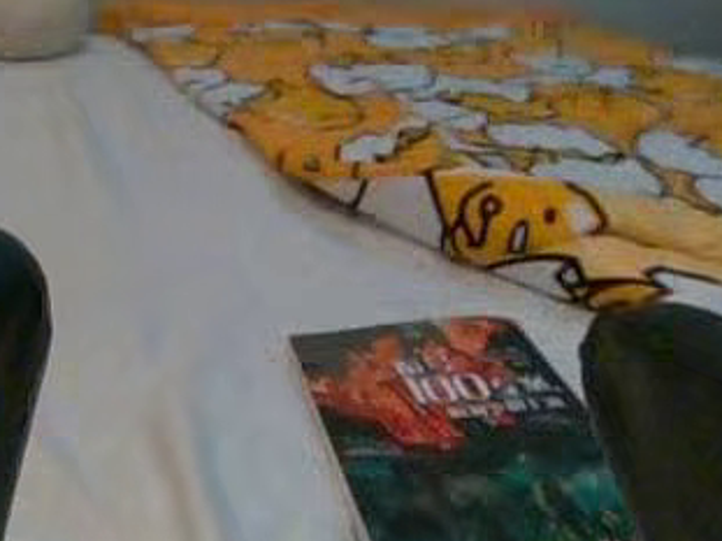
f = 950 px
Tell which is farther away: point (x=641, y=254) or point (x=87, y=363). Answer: point (x=641, y=254)
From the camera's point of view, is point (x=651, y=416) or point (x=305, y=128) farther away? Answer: point (x=305, y=128)
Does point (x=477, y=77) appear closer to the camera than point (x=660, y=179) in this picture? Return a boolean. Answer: false
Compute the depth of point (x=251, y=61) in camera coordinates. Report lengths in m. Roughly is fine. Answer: 1.13 meters
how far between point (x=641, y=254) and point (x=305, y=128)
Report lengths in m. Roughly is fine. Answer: 0.36 meters
